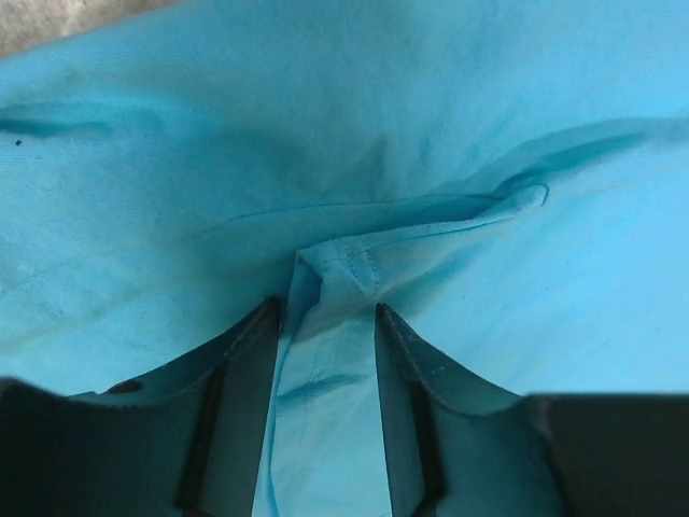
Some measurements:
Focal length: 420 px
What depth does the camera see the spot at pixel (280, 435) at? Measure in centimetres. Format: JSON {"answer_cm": 18.3}
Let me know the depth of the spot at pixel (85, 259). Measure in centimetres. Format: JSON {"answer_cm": 11.6}
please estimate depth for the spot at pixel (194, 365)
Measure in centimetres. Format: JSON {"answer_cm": 8.7}
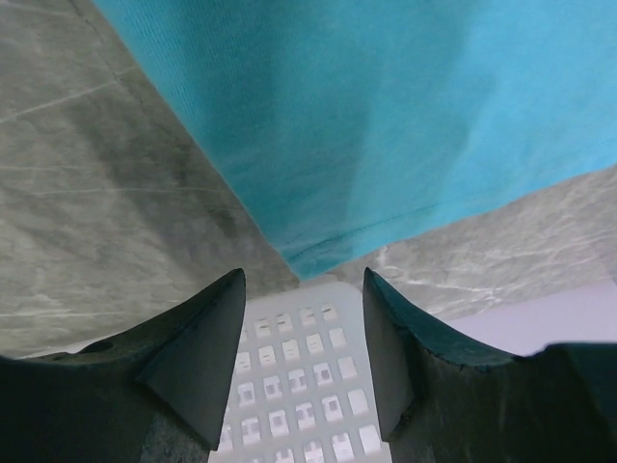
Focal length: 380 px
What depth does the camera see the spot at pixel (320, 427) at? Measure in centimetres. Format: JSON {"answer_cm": 14.0}
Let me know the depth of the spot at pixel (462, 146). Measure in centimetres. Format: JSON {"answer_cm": 12.5}
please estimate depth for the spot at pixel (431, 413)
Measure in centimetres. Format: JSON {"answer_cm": 6.1}
